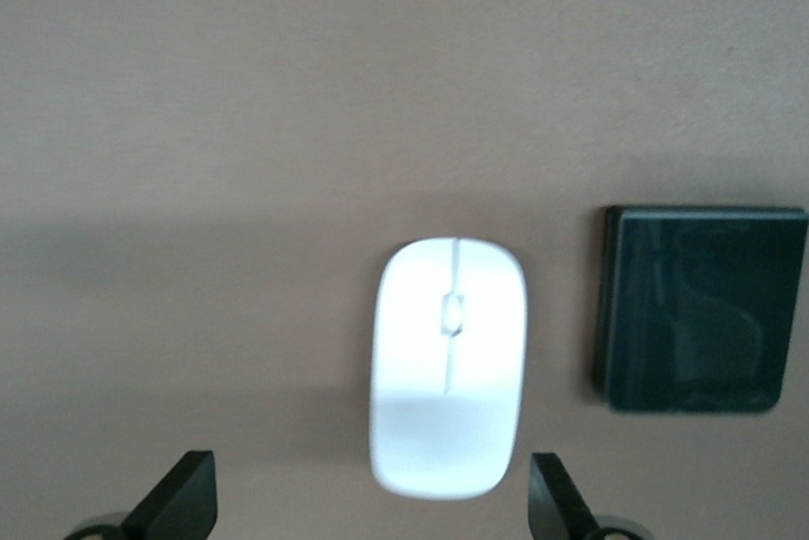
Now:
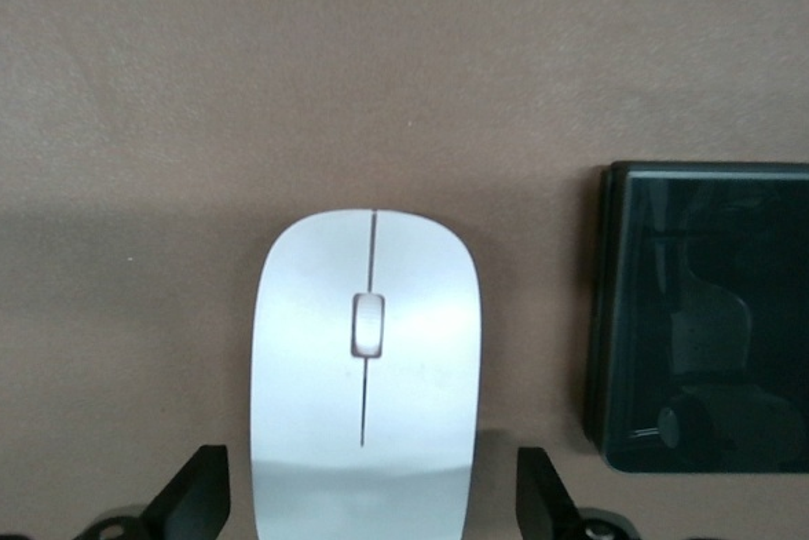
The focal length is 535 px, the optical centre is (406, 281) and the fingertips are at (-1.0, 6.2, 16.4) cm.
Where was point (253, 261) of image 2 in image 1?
[371, 270]
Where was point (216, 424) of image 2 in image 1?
[336, 378]
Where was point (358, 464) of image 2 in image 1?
[443, 404]
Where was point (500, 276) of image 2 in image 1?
[535, 280]
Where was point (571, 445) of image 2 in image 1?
[584, 398]
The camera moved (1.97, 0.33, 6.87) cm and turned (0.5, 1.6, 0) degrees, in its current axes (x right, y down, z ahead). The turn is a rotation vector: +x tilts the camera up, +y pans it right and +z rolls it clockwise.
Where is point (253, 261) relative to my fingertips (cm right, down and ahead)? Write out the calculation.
Match in image 1: (371, 270)
Lens distortion: small
With the camera's turn undone = (371, 270) rotated by (-0.5, -1.6, 0) degrees = (356, 275)
Disparity in x = 356 - 253 = 103 px
Pixels from centre = 356 - 406 = -50 px
Depth = (focal length · move right - pixels from centre · move ahead) / disparity = (535 · 1.97 - (-50) · 6.87) / 103 = (1053.95 - (-343.5)) / 103 = 1397.45 / 103 = 13.6 cm
Right of the camera = (x - centre x) · depth / focal length = (253 - 406) · 13.6 / 535 = -3.9 cm
Down from the camera = (y - centre y) · depth / focal length = (261 - 281) · 13.6 / 535 = -0.5 cm
Offset = (right, down, depth) - fingertips = (-3.9, -0.5, 13.6) - (-1.0, 6.2, 16.4) = (-2.9, -6.7, -2.8) cm
Between the fingers? no
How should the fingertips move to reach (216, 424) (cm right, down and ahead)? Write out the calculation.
Match in image 1: (336, 378)
Lens distortion: small
With the camera's turn undone = (336, 378) rotated by (-0.5, -1.6, 0) degrees = (321, 383)
Disparity in x = 321 - 216 = 105 px
Pixels from centre = 321 - 406 = -85 px
Depth = (focal length · move right - pixels from centre · move ahead) / disparity = (535 · 1.97 - (-85) · 6.87) / 105 = (1053.95 - (-583.95)) / 105 = 1637.9 / 105 = 15.6 cm
Right of the camera = (x - centre x) · depth / focal length = (216 - 406) · 15.6 / 535 = -5.5 cm
Down from the camera = (y - centre y) · depth / focal length = (424 - 281) · 15.6 / 535 = 4.2 cm
Offset = (right, down, depth) - fingertips = (-5.5, 4.2, 15.6) - (-1.0, 6.2, 16.4) = (-4.5, -2.0, -0.8) cm
Between the fingers? no
